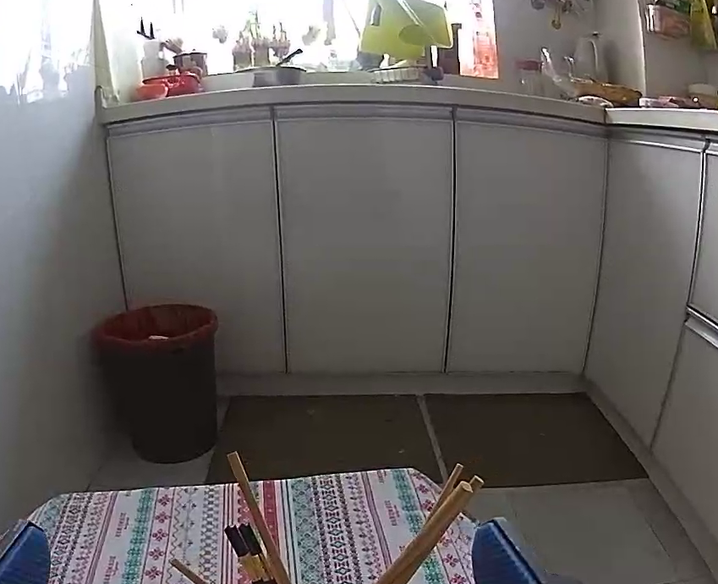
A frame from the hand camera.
[INFO] depth at point 16,371 (meters): 0.72
[INFO] depth at point 523,8 (meters): 1.57
[INFO] depth at point 187,87 (meters): 1.23
[INFO] depth at point 367,155 (meters): 1.16
[INFO] depth at point 470,46 (meters): 1.64
[INFO] depth at point 647,518 (meters): 0.90
